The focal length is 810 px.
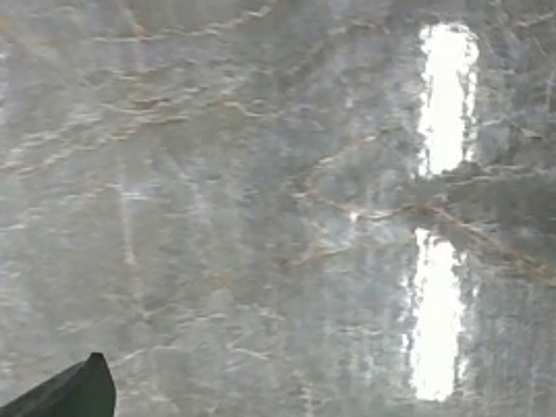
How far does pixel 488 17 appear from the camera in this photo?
17.8 cm

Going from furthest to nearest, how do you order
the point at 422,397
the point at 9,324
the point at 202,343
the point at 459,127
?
the point at 9,324, the point at 202,343, the point at 422,397, the point at 459,127

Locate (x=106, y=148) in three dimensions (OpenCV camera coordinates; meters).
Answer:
(-0.049, -0.017, 0.244)

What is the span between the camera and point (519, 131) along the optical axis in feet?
0.59

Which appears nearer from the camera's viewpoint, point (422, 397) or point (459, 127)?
point (459, 127)

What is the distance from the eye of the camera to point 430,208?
195 millimetres

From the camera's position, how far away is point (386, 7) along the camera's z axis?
19.0 cm

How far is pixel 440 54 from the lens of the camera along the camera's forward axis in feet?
0.61

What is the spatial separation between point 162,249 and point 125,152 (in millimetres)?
30

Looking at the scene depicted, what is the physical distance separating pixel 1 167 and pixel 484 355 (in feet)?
0.54

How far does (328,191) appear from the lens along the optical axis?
208 millimetres

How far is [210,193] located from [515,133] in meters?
0.09

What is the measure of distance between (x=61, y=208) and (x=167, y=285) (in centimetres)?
4.4

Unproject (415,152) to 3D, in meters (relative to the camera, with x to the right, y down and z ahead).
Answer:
(0.033, -0.013, 0.194)

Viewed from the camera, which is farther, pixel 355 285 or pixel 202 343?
pixel 202 343

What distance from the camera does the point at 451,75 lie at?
18.5 centimetres

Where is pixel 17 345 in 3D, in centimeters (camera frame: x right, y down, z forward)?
(-9.0, 4.8, 28.6)

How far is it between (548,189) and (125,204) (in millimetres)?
124

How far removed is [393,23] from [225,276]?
0.282ft

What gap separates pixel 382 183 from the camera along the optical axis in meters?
0.20

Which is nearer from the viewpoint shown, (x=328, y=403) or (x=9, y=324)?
(x=328, y=403)

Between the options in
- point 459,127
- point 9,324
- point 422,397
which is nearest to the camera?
point 459,127

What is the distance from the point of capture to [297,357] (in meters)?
0.23
